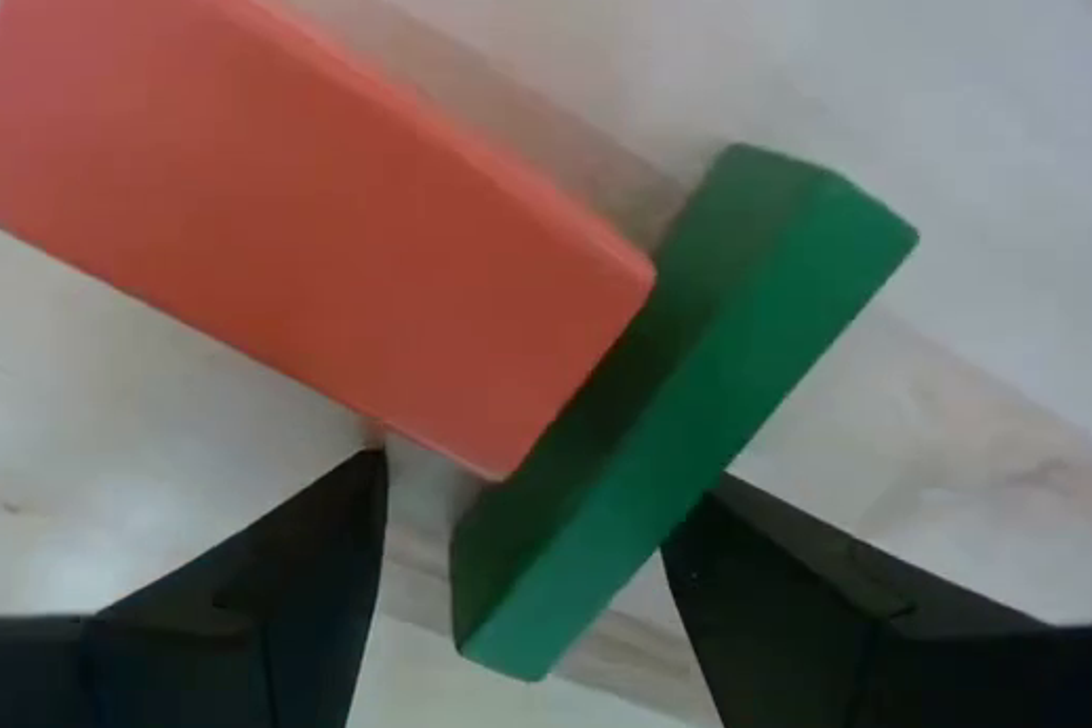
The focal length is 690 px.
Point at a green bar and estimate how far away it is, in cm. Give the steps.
Location: (682, 413)
Edges: (455, 634), (837, 175)
Size in pixels = √((837 - 455)² + (634 - 175)²) = 597 px
Actual size ≈ 7.5 cm
Distance = focal length × actual size / size in pixels = 690 × 7.5 / 597 = 8.7 cm
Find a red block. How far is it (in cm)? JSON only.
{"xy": [285, 259], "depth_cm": 6.3}
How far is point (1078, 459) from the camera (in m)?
0.112
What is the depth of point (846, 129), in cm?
8.8
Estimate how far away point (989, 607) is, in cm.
6.2
